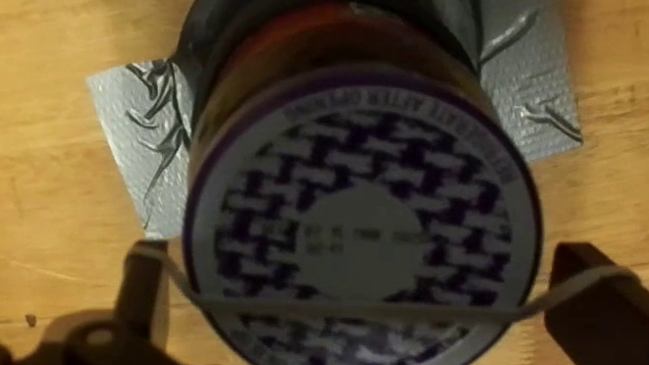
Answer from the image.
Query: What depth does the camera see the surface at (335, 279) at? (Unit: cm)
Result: 15.1 cm
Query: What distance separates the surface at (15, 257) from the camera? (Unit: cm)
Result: 27.7 cm
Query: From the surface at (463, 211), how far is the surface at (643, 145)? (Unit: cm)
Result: 15.3 cm
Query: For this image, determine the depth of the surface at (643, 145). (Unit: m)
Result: 0.272 m
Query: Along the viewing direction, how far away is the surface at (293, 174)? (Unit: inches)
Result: 5.6 in
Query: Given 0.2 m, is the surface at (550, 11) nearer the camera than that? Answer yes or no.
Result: No
